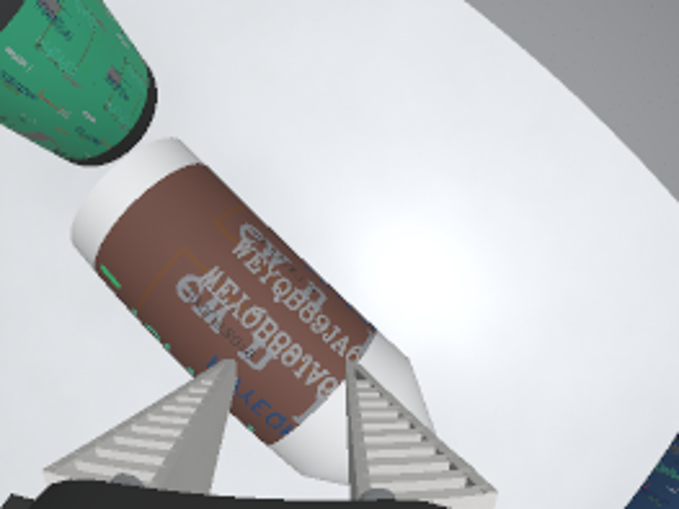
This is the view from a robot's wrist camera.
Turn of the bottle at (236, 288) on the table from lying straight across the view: 43 degrees
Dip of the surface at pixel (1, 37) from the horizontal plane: 90 degrees
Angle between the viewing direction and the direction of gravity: 5 degrees
